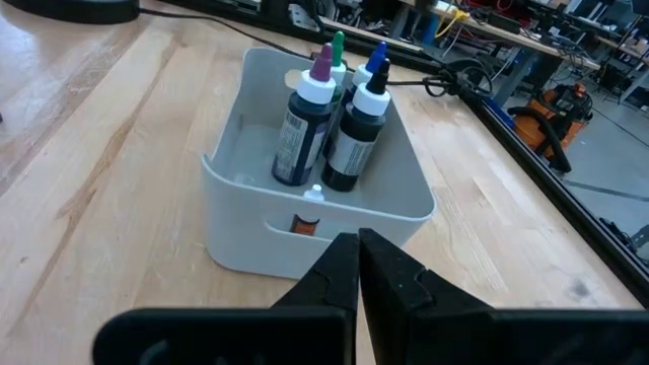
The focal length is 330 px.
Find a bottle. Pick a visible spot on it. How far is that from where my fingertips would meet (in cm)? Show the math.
Where the fingertips would meet: at (358, 240), depth: about 10.9 cm
Bottle: at (307, 117), depth: about 24.7 cm
Forward = object depth - fingertip depth = 24.7 - 10.9 = 13.8 cm
Right of the fingertips: about -2.5 cm
Down from the fingertips: about -6.9 cm
Total distance = sqrt(forward^2 + right^2 + down^2) = sqrt(13.8^2 + (-2.5)^2 + (-6.9)^2) = 15.6 cm
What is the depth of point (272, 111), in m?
0.330
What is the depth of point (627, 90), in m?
3.728
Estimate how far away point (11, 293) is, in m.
0.170
